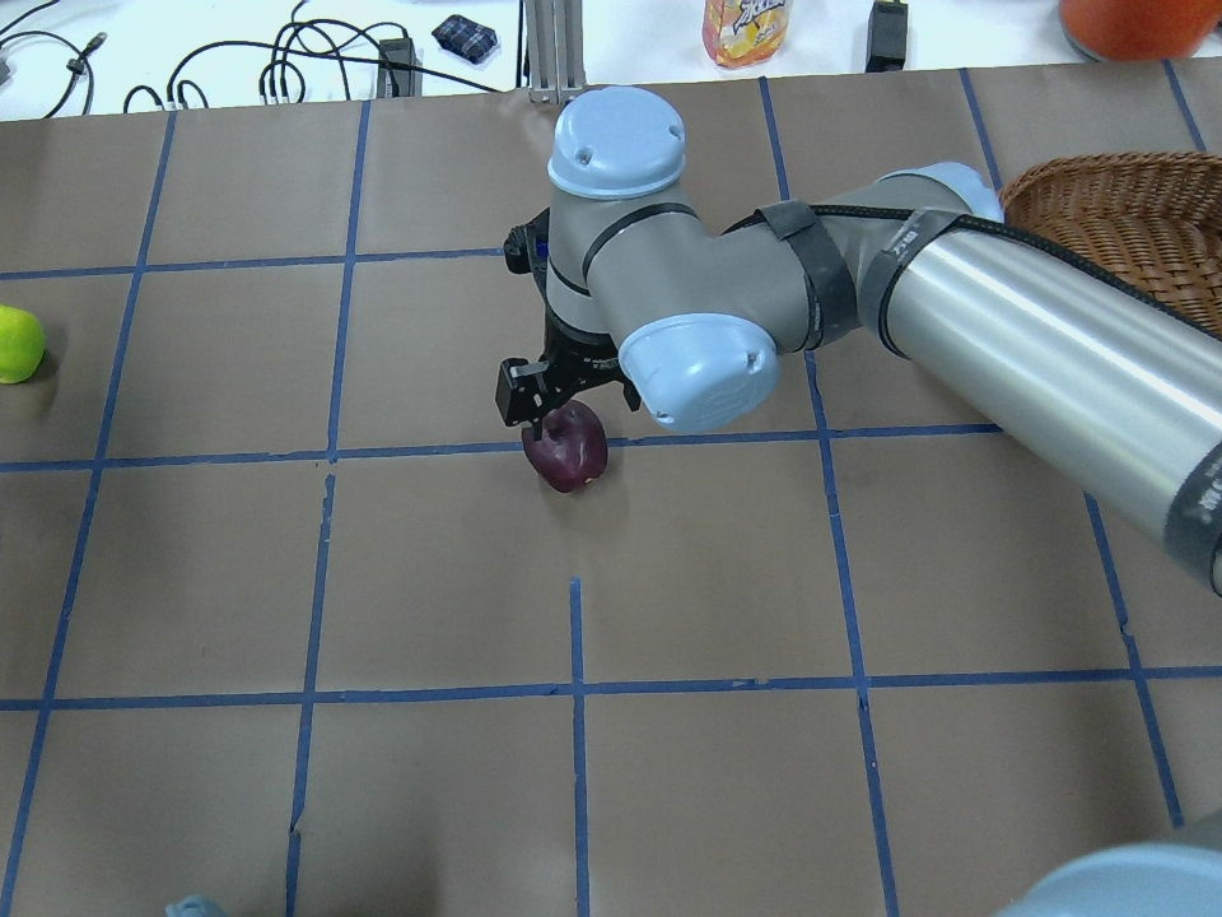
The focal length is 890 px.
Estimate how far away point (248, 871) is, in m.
0.740
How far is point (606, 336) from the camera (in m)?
0.628
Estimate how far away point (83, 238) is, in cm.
103.5
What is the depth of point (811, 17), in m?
1.218
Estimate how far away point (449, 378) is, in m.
0.921
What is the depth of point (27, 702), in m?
0.807
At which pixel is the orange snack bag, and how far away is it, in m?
(735, 32), 1.144 m
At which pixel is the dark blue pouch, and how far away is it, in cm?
(467, 40), 120.9 cm
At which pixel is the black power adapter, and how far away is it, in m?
(400, 70), 1.172 m
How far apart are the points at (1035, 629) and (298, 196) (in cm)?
89.1
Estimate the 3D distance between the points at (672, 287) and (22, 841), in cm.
72.4
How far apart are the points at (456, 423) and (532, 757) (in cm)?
33.3
